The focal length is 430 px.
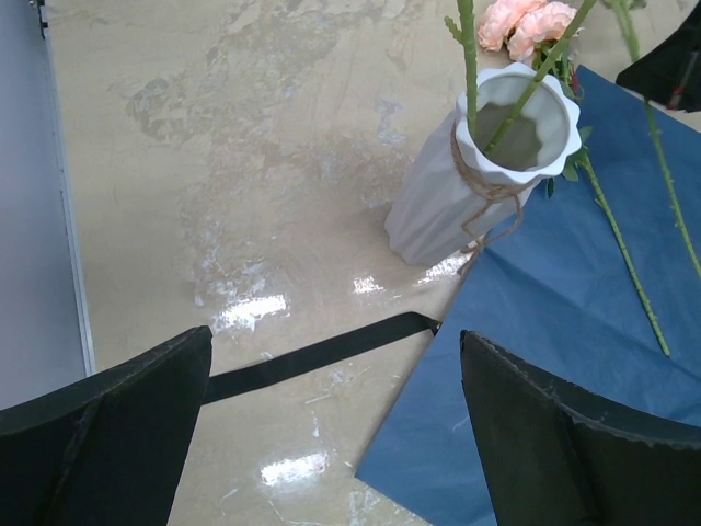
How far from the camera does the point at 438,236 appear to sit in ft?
1.105

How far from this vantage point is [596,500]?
0.065 meters

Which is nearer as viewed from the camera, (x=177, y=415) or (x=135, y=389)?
(x=135, y=389)

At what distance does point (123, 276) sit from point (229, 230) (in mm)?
116

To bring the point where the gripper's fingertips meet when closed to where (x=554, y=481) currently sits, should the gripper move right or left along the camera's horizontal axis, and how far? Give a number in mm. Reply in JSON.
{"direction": "right", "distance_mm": 45}

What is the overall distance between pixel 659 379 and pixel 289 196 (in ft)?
1.455

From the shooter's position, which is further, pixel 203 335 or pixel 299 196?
pixel 299 196

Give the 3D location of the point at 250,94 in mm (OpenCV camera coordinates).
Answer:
(-120, -193, 477)

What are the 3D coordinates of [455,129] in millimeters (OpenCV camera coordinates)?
(56, -78, 244)

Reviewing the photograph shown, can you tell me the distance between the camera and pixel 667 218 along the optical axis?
0.487 metres

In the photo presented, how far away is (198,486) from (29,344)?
20.0 cm

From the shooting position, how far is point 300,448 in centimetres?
41.7

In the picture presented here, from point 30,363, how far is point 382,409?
0.323 metres

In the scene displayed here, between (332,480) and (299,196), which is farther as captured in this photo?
(299,196)

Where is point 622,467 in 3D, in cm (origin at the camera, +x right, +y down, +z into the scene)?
(3.7, 2.8, 5.9)

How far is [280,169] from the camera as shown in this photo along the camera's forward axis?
465 mm

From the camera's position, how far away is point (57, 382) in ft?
1.283

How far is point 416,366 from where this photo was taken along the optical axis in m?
0.438

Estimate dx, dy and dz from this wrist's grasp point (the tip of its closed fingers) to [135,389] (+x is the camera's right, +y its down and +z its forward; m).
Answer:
(-0.042, 0.003, -0.053)

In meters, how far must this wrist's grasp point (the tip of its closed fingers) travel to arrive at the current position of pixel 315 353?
0.294

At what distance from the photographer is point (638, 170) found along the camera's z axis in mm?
496

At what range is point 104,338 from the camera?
422 mm

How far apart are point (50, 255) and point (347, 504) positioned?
15.09 inches

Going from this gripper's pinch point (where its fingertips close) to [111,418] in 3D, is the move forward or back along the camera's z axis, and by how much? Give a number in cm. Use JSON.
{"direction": "back", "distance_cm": 6.2}

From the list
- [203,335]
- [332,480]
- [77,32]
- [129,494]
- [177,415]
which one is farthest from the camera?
[77,32]

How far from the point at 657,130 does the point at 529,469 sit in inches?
22.17

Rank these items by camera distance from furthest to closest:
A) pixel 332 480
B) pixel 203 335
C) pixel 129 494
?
1. pixel 332 480
2. pixel 203 335
3. pixel 129 494
